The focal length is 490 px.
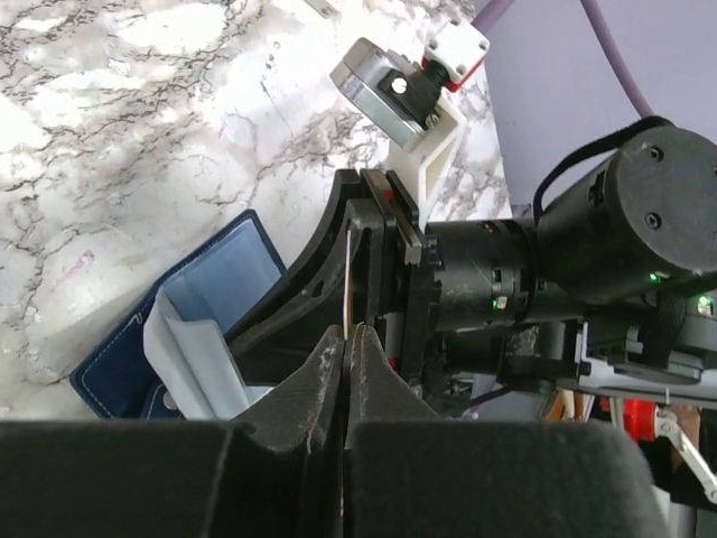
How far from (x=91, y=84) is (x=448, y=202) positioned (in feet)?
1.249

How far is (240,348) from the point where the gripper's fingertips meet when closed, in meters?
0.108

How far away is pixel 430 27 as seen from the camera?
51.2cm

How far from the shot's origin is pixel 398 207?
8.49 inches

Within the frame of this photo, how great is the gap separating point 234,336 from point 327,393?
0.569ft

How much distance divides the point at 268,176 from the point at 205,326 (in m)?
0.125

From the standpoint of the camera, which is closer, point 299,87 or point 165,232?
point 165,232

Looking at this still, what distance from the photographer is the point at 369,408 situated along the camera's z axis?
0.272ft

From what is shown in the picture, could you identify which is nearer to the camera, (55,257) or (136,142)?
(55,257)

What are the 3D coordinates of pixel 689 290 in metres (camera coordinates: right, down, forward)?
(0.152, 0.010, 0.216)

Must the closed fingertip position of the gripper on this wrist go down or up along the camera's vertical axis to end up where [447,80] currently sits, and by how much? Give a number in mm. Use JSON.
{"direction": "up", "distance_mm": 92}

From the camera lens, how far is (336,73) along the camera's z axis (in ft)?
0.682

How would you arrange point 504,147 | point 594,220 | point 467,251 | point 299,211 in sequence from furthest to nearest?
1. point 504,147
2. point 299,211
3. point 467,251
4. point 594,220

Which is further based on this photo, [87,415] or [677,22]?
[677,22]

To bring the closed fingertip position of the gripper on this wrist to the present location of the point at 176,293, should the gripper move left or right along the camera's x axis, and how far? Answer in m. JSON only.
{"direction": "left", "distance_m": 0.100}

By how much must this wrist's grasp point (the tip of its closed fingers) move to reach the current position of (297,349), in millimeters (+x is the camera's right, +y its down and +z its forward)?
(-28, 19, 90)

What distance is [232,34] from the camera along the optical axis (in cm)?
31.1

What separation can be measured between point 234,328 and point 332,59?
9.46 inches

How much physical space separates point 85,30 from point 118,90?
0.029 meters

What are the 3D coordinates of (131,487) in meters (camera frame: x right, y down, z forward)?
(-0.015, 0.014, 0.031)

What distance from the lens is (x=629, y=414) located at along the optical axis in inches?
48.81

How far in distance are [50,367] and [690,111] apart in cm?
66.2

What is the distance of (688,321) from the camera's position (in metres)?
0.233

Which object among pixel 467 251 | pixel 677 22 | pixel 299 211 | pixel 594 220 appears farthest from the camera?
pixel 677 22

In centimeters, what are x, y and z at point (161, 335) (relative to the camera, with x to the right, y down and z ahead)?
(-10.0, 3.4, 25.0)

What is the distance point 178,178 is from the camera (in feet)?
0.924

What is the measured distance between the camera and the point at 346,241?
206 millimetres
